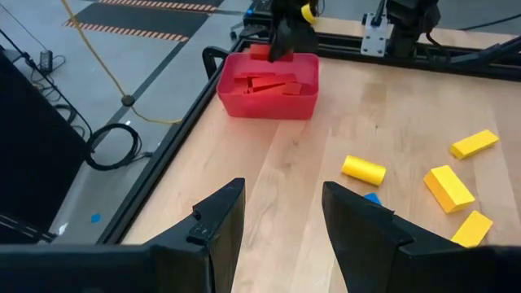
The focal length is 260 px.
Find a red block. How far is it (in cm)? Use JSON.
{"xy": [263, 82], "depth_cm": 54.1}
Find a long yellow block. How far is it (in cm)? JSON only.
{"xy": [482, 141], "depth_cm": 43.3}
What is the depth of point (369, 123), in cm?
49.4
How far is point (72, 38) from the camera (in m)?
2.546
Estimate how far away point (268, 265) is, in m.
0.356
